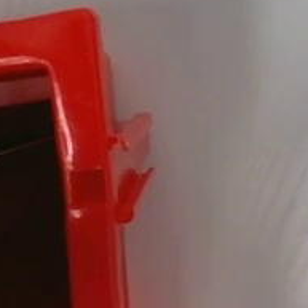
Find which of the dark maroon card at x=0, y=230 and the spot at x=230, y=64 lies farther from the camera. spot at x=230, y=64
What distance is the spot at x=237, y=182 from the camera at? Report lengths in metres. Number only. 0.21
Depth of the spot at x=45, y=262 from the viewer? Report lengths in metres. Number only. 0.17
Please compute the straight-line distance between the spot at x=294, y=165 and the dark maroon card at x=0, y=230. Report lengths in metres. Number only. 0.09
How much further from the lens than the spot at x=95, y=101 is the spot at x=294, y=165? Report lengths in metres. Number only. 0.07
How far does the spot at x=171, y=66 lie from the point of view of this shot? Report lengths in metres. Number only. 0.21
